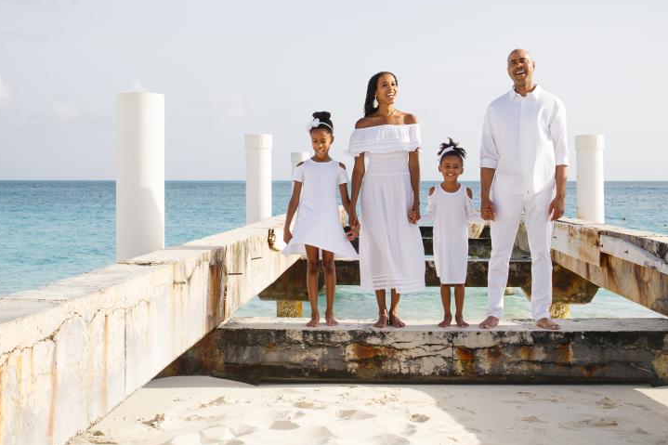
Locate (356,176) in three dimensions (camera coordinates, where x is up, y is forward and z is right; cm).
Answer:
(36, 518, 17)

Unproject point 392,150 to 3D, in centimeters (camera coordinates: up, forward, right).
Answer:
(54, 509, 44)

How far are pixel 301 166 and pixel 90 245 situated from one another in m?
23.3

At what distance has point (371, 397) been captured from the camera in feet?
14.7

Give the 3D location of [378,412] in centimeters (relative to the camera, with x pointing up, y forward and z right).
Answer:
(-113, 403, 26)

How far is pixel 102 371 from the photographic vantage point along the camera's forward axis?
327 cm

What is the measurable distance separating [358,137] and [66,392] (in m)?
2.95

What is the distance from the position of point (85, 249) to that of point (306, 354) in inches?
883

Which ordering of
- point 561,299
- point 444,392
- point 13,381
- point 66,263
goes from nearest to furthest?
point 13,381 → point 444,392 → point 561,299 → point 66,263

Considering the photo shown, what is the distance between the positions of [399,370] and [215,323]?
1408 millimetres

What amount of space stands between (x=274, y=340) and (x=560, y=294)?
521cm

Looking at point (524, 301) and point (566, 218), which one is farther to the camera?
point (524, 301)

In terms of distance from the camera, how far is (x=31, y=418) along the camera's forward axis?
2.64 metres

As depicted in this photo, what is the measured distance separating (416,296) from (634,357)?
35.2ft

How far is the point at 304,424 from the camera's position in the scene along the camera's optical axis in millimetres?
3746

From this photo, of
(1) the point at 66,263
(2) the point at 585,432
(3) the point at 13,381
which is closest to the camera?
(3) the point at 13,381

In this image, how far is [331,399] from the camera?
14.4 ft

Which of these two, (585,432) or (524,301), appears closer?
(585,432)

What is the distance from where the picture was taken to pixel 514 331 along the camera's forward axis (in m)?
4.92

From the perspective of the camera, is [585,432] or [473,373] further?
[473,373]

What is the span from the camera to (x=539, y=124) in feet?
16.4

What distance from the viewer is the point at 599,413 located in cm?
424

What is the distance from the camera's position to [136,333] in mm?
3673
